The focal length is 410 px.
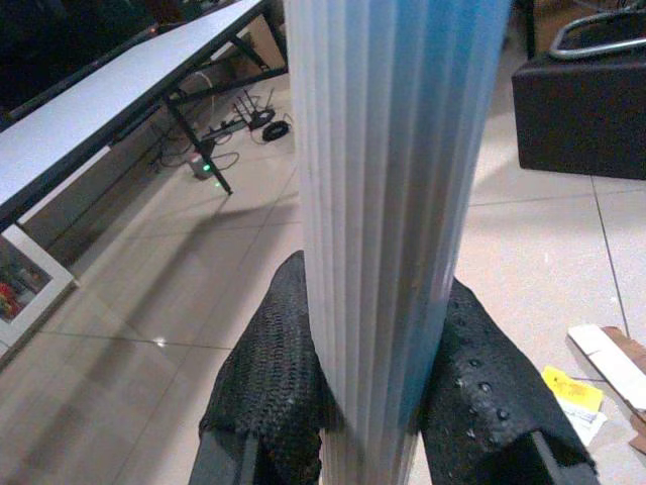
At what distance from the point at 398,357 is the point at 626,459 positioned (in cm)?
84.7

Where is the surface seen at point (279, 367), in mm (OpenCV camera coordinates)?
(-7, 19, 60)

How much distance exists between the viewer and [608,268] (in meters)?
0.911

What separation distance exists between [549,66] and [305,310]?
119.3 centimetres

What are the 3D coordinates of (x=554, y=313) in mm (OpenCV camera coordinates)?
(498, 163, 886)

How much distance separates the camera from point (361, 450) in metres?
0.073

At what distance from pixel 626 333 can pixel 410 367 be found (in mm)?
960

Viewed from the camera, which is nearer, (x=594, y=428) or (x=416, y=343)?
(x=416, y=343)

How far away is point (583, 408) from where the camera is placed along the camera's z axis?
2.345ft

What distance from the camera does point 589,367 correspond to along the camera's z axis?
0.782 metres

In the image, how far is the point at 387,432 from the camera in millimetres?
69

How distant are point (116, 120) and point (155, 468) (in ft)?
2.581

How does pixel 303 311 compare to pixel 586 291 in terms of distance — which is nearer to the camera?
pixel 303 311

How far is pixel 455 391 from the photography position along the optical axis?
57mm

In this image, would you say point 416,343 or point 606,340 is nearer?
point 416,343

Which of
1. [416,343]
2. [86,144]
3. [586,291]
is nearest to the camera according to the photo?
[416,343]

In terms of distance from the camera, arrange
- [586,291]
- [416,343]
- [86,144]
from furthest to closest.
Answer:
1. [586,291]
2. [86,144]
3. [416,343]

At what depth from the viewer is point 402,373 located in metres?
0.062

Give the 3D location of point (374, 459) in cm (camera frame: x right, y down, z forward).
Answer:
(0.9, 4.1, 7.6)

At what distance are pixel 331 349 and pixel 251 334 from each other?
0.67 inches

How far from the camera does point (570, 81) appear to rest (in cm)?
98.9

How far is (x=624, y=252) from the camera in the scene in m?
0.923

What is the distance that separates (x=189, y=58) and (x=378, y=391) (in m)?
1.010
